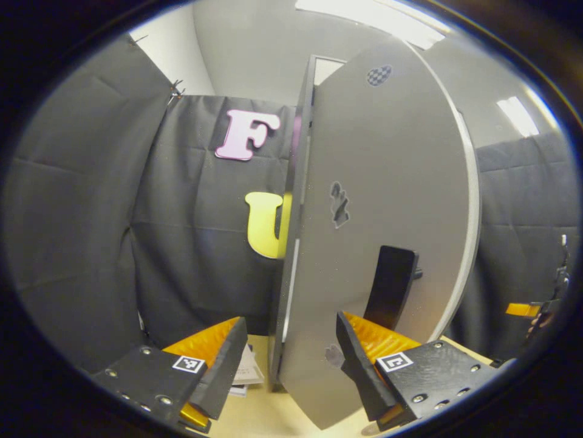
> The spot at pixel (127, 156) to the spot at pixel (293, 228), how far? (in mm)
757 mm
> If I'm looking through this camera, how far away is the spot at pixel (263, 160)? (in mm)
879 mm
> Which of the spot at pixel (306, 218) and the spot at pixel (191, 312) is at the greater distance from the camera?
the spot at pixel (191, 312)
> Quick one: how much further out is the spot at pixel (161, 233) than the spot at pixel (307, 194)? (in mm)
328 mm
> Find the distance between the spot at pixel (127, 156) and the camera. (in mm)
534 mm
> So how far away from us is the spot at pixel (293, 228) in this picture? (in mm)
339 mm
